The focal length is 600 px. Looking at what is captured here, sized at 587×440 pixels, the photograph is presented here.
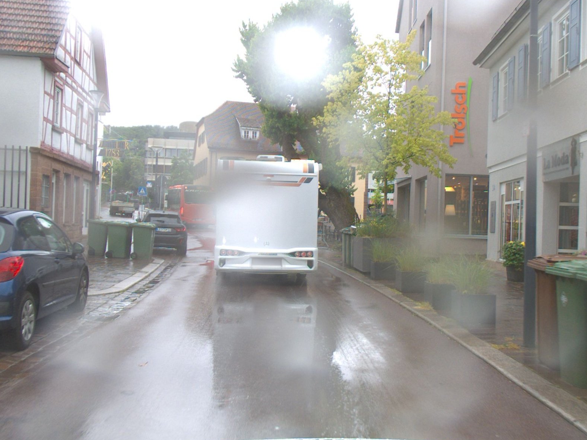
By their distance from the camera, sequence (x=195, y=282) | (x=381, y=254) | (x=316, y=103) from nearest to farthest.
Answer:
(x=195, y=282), (x=381, y=254), (x=316, y=103)

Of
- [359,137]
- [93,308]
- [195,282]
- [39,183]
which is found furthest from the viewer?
[39,183]

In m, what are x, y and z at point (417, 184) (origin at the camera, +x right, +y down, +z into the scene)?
(5.60, -1.54, 27.16)

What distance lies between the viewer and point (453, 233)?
23667 mm

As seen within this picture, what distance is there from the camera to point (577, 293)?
536 centimetres

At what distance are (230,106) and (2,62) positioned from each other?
4843 centimetres

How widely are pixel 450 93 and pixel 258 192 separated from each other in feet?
44.2

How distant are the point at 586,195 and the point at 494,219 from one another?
22.1 ft

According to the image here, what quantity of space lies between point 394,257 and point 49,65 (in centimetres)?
1260

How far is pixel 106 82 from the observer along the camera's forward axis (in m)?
26.8

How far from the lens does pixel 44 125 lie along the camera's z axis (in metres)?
19.1

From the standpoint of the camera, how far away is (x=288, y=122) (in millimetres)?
23632

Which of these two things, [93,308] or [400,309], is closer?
[93,308]

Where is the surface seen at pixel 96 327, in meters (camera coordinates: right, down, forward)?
(-2.58, 1.34, 7.96)

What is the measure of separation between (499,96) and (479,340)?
1210 cm

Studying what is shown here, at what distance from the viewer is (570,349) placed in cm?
548

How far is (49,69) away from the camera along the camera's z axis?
764 inches

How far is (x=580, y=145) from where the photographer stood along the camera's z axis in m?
11.7

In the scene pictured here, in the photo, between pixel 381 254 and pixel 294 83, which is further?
pixel 294 83

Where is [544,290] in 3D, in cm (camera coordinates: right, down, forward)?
(257, 69, 614)

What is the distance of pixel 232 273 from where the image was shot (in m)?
12.6

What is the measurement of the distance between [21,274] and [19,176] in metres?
13.5

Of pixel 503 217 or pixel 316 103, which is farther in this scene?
pixel 316 103
